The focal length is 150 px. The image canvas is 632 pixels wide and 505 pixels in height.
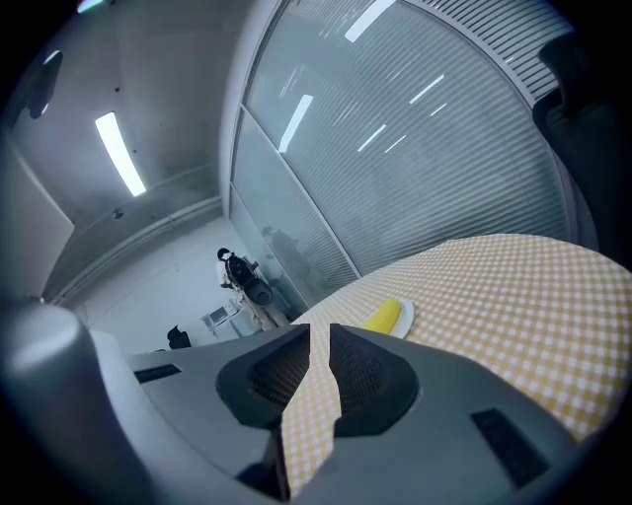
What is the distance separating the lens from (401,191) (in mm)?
556

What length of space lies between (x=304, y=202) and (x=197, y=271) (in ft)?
8.41

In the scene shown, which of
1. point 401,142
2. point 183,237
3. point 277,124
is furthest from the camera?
point 183,237

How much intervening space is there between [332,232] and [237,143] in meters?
1.40

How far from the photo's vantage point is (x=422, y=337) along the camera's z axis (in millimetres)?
221

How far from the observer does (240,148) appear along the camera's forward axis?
125.6cm

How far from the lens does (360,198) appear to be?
2.319 ft

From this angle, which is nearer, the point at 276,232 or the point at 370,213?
the point at 370,213

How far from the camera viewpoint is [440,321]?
222 millimetres

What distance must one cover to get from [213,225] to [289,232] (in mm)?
2274

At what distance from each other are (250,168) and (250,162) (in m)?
0.06

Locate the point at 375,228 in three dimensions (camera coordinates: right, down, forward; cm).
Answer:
(29.9, -12.1, 72.8)

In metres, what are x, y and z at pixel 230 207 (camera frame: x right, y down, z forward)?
(-1.482, -0.763, 2.300)

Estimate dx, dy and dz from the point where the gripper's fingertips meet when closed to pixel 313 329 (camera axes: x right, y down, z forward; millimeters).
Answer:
(-6, 231, 401)

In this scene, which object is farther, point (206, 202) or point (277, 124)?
point (206, 202)

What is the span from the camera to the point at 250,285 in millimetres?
1886

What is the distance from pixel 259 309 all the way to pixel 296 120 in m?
2.14

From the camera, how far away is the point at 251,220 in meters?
1.85

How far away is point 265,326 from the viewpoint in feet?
6.45

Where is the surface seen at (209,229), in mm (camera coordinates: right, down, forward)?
(-2124, -452, 2578)

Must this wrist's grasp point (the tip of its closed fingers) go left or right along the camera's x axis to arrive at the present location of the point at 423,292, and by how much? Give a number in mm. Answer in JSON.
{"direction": "right", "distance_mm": 278}

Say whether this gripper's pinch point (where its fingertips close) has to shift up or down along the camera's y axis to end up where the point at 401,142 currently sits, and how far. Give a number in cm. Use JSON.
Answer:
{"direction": "up", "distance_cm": 47.5}

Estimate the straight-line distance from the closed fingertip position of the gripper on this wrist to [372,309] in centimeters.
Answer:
36.8

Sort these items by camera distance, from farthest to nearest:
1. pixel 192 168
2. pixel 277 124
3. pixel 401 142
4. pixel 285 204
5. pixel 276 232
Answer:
pixel 192 168 → pixel 276 232 → pixel 285 204 → pixel 277 124 → pixel 401 142

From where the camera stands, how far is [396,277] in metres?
0.49

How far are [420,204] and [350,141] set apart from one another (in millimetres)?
420

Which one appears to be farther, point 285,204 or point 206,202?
point 206,202
